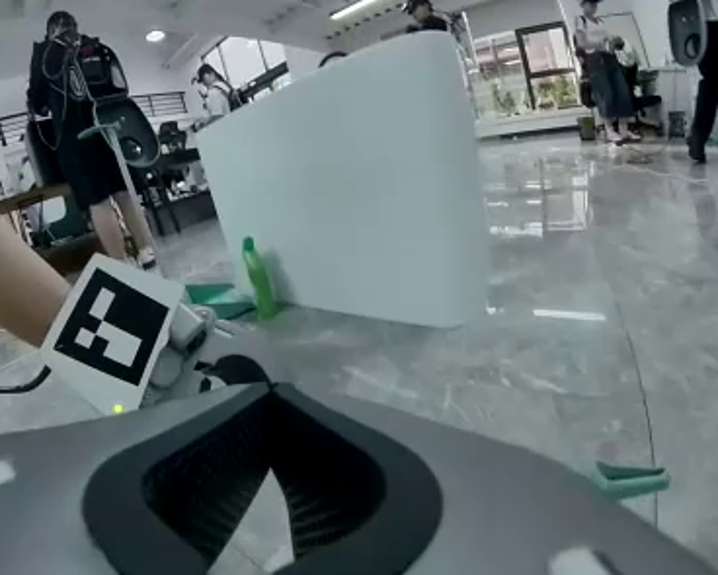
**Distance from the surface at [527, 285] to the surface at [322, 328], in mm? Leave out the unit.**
521

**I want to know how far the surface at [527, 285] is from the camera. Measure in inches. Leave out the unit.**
29.1

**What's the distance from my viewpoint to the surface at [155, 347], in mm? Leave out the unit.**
143

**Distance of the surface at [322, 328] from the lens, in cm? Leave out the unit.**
72.5

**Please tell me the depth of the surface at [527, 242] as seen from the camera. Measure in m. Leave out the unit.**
0.960

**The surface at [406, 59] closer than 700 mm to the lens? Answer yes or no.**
yes

